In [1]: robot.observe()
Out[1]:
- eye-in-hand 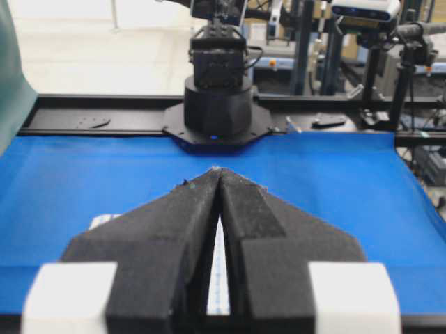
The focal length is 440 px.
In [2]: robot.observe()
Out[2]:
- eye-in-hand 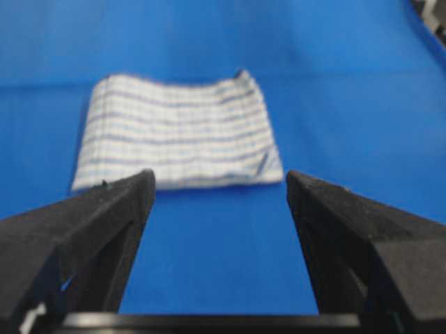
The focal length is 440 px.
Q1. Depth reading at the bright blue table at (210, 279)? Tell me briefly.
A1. Looks like 12.9 inches.

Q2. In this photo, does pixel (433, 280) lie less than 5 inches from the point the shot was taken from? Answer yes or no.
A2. Yes

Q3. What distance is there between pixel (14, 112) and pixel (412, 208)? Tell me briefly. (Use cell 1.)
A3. That's roughly 25.9 inches.

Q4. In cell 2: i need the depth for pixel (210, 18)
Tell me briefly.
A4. Estimated at 22.0 inches.

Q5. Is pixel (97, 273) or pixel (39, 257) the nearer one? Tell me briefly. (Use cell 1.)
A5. That's pixel (97, 273).

